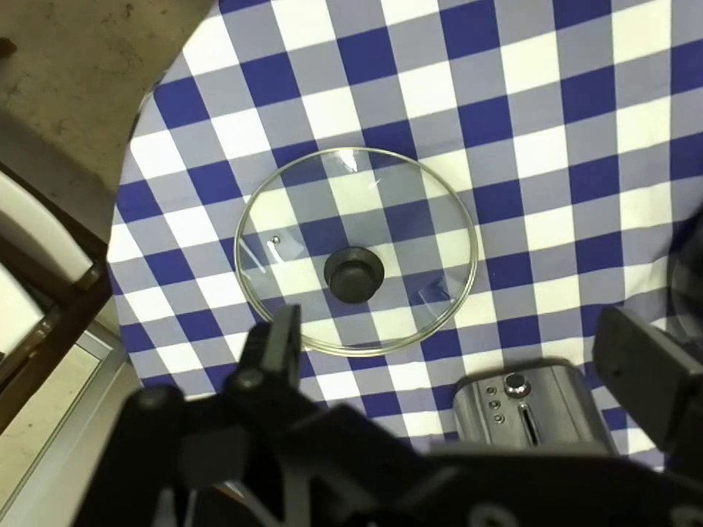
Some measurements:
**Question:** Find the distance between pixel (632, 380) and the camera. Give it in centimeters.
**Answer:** 14 centimeters.

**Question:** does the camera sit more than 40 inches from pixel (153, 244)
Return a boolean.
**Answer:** False

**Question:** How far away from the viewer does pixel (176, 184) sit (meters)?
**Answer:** 0.53 meters.

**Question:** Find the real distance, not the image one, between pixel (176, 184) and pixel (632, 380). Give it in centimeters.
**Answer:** 47 centimeters.

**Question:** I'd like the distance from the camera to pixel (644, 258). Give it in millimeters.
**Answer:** 539 millimeters.

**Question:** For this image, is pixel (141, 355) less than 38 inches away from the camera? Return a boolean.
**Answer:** True

